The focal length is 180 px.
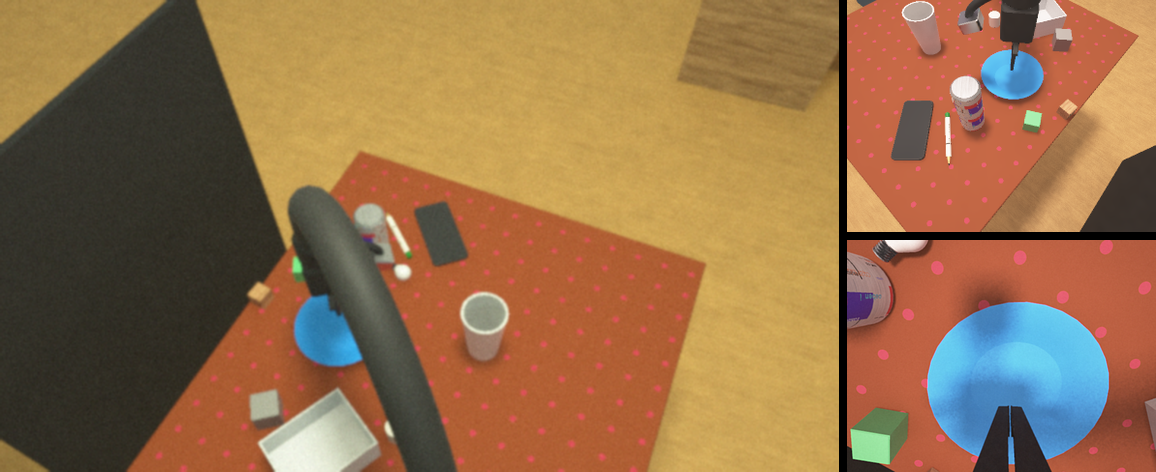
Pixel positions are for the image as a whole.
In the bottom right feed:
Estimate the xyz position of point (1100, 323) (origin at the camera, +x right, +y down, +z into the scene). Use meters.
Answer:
(0.086, -0.028, 0.155)

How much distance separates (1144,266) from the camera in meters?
0.14

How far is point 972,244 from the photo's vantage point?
0.452ft

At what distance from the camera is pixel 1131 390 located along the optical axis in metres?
0.17

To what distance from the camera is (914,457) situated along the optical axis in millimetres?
205

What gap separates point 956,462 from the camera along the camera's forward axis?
20.6 cm

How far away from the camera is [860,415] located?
0.19 m

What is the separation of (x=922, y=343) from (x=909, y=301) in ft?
0.12

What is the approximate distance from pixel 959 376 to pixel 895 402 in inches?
3.07

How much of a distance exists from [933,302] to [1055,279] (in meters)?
0.10

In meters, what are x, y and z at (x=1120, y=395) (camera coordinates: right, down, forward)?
(0.119, 0.039, 0.177)

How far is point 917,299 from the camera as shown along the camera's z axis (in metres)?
0.15

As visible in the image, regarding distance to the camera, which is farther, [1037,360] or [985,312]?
[1037,360]

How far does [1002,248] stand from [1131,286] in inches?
4.31

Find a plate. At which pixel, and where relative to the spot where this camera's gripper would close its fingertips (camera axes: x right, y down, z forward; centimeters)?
(1018,372), offset (1.0, -2.3, 3.6)

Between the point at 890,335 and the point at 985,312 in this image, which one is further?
the point at 890,335

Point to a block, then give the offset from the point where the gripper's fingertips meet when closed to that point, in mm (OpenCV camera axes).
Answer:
(879,435), offset (-112, 30, 24)

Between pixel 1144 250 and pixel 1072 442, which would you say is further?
pixel 1072 442

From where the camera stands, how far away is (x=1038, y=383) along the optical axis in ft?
0.56
